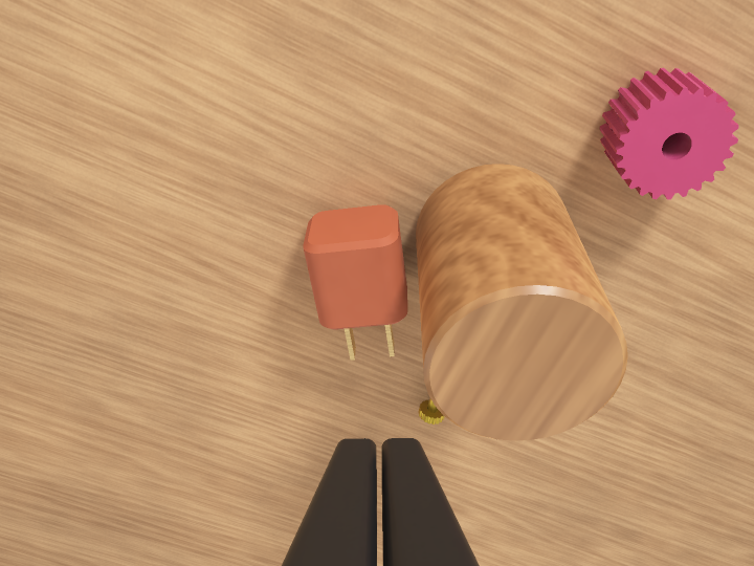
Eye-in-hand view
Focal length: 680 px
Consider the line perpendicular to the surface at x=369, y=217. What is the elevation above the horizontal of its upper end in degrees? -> 0 degrees
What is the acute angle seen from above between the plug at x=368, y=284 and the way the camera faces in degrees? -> 9 degrees
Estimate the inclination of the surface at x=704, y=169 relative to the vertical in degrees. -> 90 degrees
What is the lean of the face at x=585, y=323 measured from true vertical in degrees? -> 90 degrees
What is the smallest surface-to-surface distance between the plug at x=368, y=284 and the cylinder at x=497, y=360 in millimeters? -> 4 mm
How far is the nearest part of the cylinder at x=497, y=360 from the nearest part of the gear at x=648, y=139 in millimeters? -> 17 mm
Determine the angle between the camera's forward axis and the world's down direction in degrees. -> 33 degrees
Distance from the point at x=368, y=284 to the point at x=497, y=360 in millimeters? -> 52 mm
